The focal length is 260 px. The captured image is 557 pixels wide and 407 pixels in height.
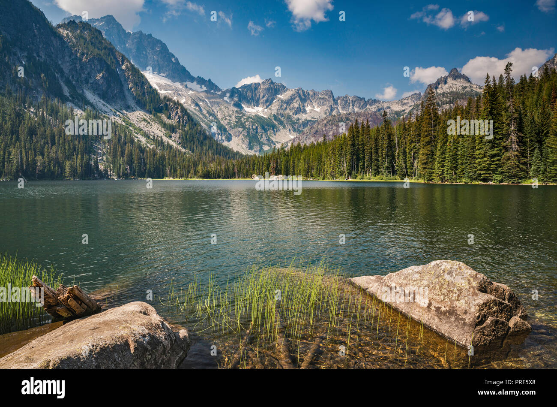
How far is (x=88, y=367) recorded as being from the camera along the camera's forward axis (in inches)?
225

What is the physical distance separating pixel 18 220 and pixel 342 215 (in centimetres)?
4432

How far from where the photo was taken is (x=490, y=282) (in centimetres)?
995

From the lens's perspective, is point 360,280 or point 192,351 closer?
point 192,351

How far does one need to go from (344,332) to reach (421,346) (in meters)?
2.59

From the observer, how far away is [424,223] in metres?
30.9

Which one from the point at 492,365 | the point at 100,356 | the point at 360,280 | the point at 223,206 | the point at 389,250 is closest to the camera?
the point at 100,356

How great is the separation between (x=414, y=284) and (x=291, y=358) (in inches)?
257

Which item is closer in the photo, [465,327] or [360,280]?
[465,327]

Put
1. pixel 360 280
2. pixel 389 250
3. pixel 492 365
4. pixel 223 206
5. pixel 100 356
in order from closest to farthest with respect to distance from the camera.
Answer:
pixel 100 356 < pixel 492 365 < pixel 360 280 < pixel 389 250 < pixel 223 206

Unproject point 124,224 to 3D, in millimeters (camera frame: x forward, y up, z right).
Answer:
(33375, -2663, -19945)

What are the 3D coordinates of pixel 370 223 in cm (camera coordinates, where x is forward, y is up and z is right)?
(3167, -247, 1129)

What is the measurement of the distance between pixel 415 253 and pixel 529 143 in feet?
300

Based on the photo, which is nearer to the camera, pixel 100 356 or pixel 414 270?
pixel 100 356

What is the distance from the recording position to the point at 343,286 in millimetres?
14516

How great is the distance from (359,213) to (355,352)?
3240cm

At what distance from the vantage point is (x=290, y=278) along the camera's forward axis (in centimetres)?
1558

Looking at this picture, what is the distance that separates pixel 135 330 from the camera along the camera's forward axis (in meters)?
7.15

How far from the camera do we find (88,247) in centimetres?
2278

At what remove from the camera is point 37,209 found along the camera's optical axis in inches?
1753

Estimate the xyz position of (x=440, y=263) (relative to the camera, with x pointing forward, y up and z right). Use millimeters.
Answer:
(11000, -2560, 6903)

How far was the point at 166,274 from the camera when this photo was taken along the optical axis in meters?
16.7

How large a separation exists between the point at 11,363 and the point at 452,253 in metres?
23.8
